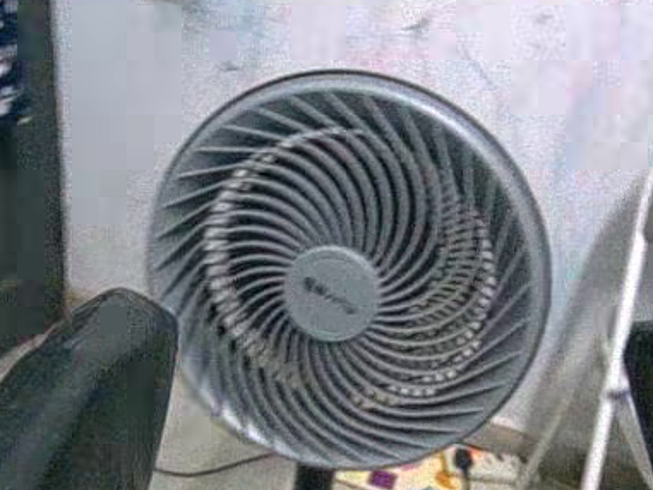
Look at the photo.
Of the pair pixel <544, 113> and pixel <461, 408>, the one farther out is pixel <544, 113>.
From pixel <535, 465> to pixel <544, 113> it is 57.0 cm.
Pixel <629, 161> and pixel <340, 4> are 49.2 cm apart.
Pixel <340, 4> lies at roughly 108.2 cm from the camera.
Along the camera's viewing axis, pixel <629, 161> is 102.1 cm out.
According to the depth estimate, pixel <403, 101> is 40.2 cm from the camera.
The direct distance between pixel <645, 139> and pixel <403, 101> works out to 73.7 cm.
